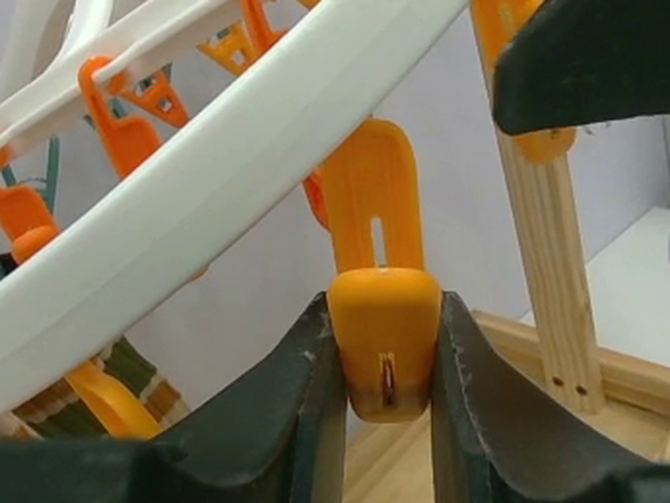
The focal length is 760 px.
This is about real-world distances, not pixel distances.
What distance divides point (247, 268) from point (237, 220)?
474 millimetres

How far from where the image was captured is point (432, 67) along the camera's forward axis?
628 mm

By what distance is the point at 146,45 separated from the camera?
20.4 cm

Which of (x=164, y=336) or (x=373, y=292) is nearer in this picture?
(x=373, y=292)

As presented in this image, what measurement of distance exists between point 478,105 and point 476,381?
0.60 meters

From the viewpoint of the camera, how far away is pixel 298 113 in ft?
0.33

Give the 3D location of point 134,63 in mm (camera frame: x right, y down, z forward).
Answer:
(-54, -52, 208)

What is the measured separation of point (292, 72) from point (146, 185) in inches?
0.95

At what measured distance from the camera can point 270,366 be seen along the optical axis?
0.346ft

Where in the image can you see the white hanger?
(335,70)

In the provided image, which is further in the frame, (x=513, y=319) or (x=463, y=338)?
(x=513, y=319)

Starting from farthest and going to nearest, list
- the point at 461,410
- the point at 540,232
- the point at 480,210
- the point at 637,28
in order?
the point at 480,210, the point at 540,232, the point at 637,28, the point at 461,410

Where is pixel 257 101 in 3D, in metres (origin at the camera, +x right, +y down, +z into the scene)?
(-0.010, -0.020, 0.101)

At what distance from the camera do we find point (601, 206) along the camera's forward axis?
31.76 inches

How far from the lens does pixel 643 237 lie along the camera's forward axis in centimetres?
81.8

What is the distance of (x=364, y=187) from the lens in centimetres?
12.4

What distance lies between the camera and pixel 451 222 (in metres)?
0.68
